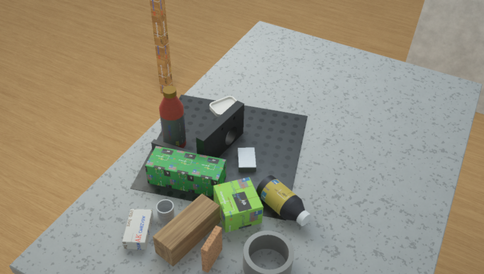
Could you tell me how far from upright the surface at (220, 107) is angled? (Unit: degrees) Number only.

90

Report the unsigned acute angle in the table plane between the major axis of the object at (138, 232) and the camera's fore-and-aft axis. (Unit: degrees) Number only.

1

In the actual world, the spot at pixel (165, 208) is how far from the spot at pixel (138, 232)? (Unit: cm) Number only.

9.0

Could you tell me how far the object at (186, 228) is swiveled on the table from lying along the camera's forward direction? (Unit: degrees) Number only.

38

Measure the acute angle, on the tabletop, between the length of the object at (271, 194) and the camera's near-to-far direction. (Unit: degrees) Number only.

43

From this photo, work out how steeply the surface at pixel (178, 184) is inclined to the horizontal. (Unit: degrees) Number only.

90

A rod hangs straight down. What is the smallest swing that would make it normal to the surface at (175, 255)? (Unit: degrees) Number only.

90

